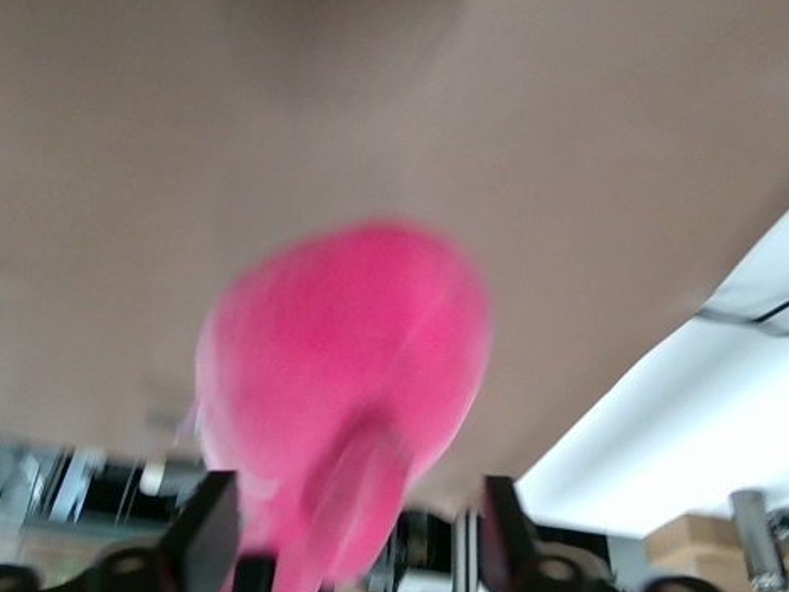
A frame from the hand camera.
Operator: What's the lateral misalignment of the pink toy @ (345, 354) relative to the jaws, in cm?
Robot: left 1.3 cm
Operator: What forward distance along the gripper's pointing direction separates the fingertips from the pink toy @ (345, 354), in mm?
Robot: 119 mm
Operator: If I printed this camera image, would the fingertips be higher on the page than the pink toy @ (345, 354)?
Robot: no
